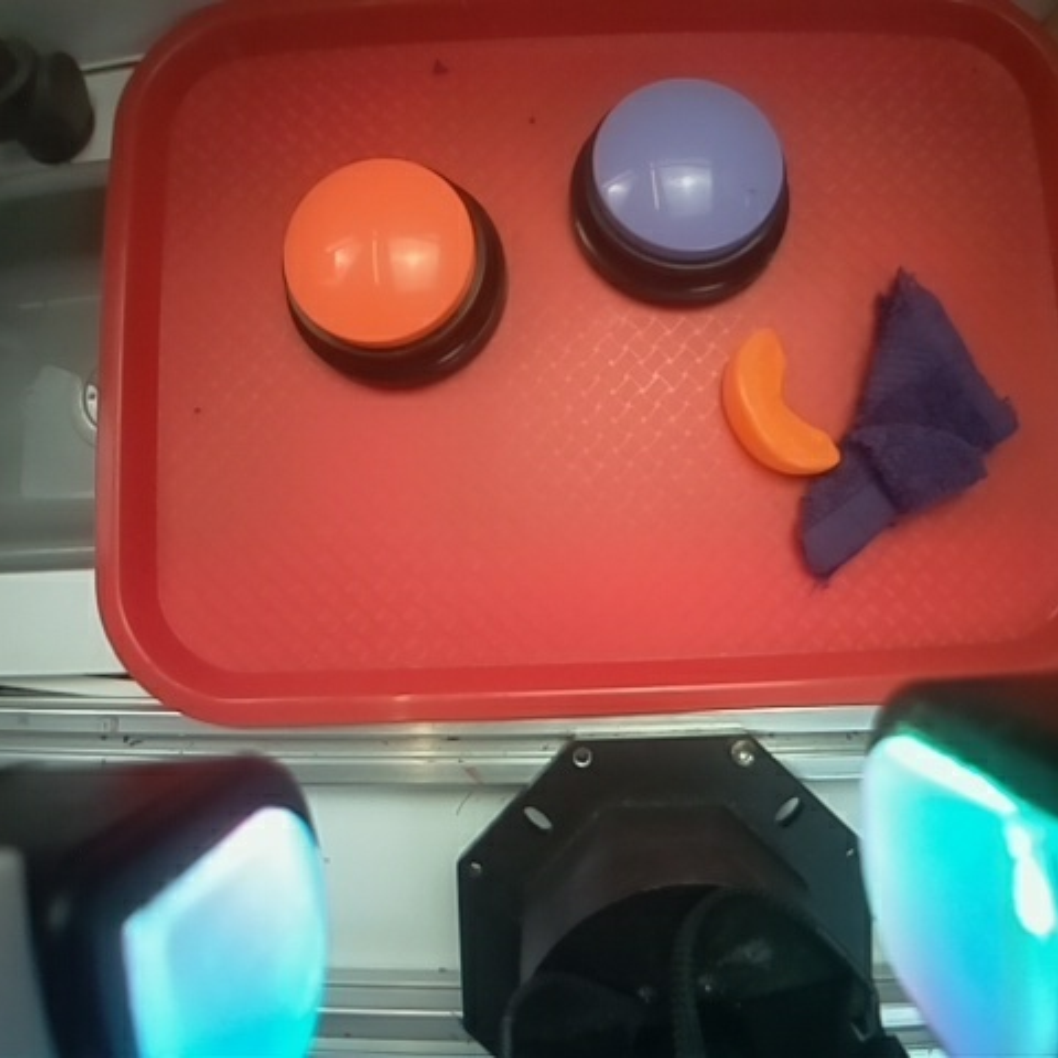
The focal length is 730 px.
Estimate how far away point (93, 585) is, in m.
0.293
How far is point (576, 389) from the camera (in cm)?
29.0
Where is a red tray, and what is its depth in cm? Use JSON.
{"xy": [594, 640], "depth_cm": 28.7}
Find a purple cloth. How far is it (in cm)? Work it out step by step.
Pixel: (904, 426)
Edge pixels: (851, 420), (986, 472)
Size in the image = √((986 - 851)² + (472 - 420)²) = 145 px
Real size ≈ 5.5 cm
Depth = focal length · real size / size in the image = 730 · 5.5 / 145 = 27.7 cm
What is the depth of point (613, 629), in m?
0.287
